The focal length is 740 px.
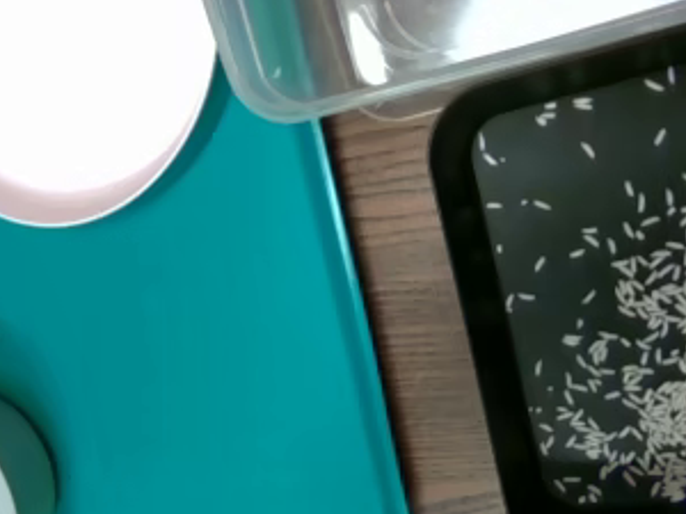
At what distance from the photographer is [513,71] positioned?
293 millimetres

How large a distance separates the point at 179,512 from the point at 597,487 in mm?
203

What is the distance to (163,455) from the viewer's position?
37.1 centimetres

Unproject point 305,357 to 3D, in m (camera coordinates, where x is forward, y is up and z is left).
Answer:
(0.340, -0.046, 0.018)

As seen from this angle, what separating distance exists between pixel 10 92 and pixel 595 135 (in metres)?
0.271

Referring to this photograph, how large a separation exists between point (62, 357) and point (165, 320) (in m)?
0.068

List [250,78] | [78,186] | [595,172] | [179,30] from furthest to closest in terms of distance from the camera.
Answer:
[78,186], [179,30], [595,172], [250,78]

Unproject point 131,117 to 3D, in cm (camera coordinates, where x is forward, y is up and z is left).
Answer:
(34.1, 6.5, 9.9)

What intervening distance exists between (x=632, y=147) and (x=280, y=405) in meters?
0.186

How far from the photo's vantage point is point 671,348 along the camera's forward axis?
0.294 m

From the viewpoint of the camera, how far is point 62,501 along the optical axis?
0.395 metres

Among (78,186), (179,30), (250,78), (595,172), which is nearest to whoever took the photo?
(250,78)

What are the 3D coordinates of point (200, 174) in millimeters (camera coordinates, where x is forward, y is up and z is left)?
(341, 38, 67)

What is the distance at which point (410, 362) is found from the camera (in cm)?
32.8

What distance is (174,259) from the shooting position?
0.352 meters

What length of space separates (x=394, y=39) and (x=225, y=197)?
0.334 ft

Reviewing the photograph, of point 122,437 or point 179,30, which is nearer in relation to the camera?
point 179,30

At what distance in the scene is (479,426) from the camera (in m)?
0.324

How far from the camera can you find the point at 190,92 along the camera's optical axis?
12.97 inches

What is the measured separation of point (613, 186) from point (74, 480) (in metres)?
0.307

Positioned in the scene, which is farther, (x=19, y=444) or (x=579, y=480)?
(x=19, y=444)

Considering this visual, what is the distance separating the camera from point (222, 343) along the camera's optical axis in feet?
1.154

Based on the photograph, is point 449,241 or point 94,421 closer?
point 449,241
